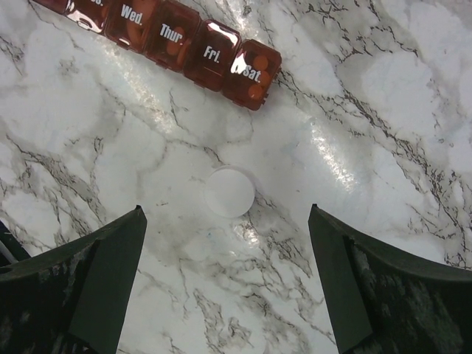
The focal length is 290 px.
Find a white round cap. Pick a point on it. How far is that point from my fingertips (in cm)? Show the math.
Where the fingertips would meet: pixel (226, 216), depth ≈ 14.9 cm
White round cap: pixel (230, 191), depth ≈ 21.9 cm
Ahead = object depth - fingertip depth = 21.9 - 14.9 = 7.0 cm
Right of the fingertips ≈ 0.0 cm
Down from the fingertips ≈ -1.0 cm
Straight-line distance = √(ahead² + right² + down²) = √(7.0² + 0.0² + (-1.0)²) = 7.1 cm
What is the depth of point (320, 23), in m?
0.195
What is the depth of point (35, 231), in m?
0.257
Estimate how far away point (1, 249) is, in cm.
27.0
